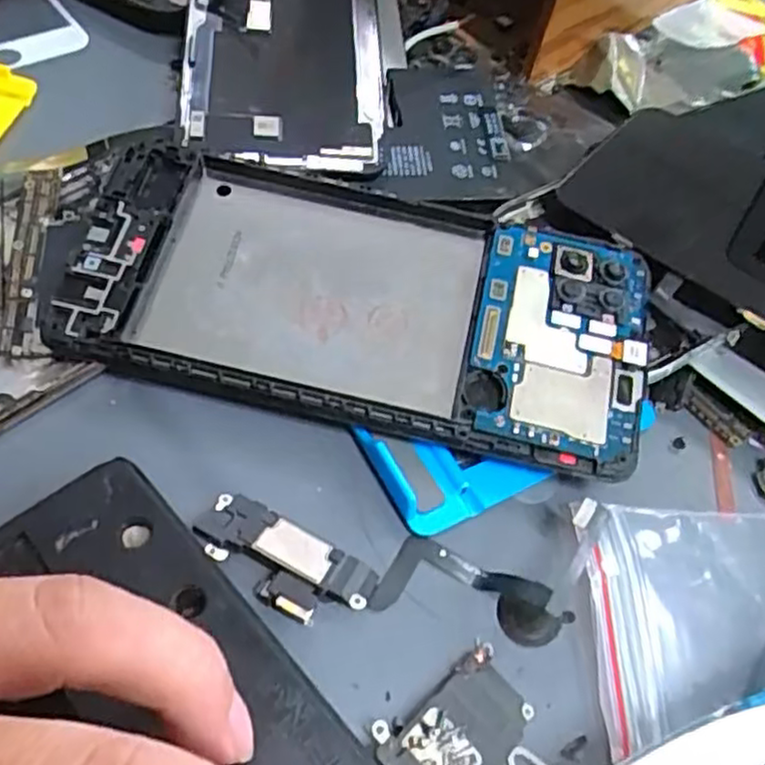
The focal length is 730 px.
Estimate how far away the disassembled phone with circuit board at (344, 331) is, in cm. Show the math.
Opposite edges: (46, 234), (646, 374)
Real size ≈ 17.2 cm
Size in the image = √((646 - 46)² + (374 - 234)²) = 616 px
Distance from the camera = focal length · real size / size in the image = 730 · 17.2 / 616 = 20.4 cm
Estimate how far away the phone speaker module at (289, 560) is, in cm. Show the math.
Opposite edges: (200, 514), (364, 609)
Real size ≈ 4.5 cm
Size in the image = √((364 - 200)² + (609 - 514)²) = 190 px
Distance from the camera = focal length · real size / size in the image = 730 · 4.5 / 190 = 17.3 cm
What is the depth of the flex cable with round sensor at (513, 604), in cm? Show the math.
Opposite edges: (383, 575), (572, 619)
Real size ≈ 4.7 cm
Size in the image = √((572 - 383)² + (619 - 575)²) = 194 px
Distance from the camera = focal length · real size / size in the image = 730 · 4.7 / 194 = 17.7 cm
